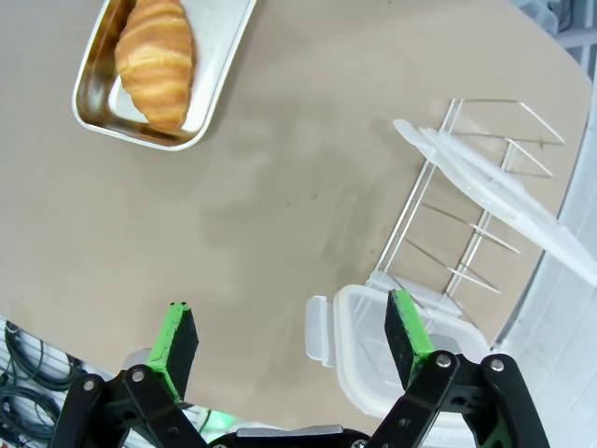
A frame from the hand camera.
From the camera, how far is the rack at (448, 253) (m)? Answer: It's about 0.344 m away.
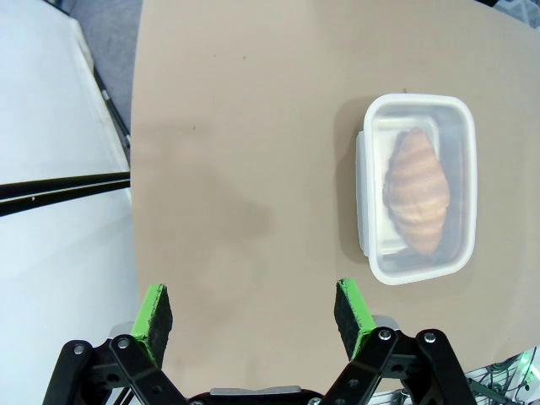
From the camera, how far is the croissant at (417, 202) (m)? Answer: It's about 0.338 m away.
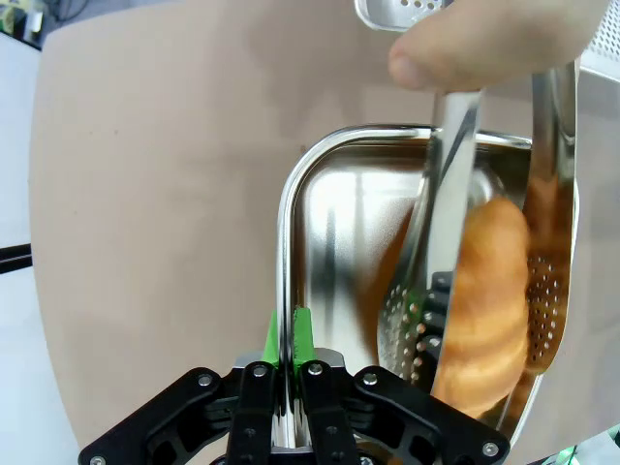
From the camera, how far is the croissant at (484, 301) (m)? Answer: It's about 0.148 m away.
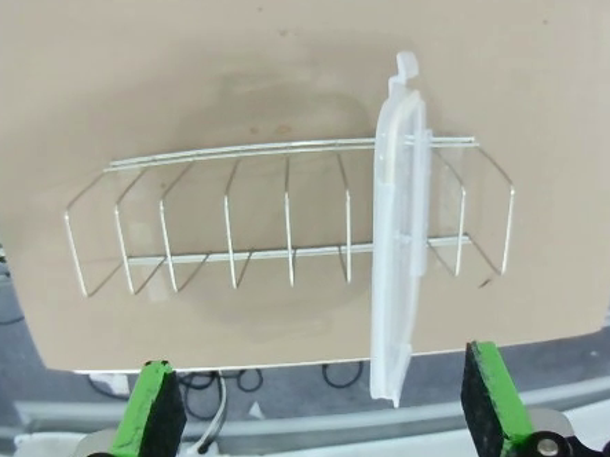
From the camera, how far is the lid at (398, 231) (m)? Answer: It's about 0.250 m away.
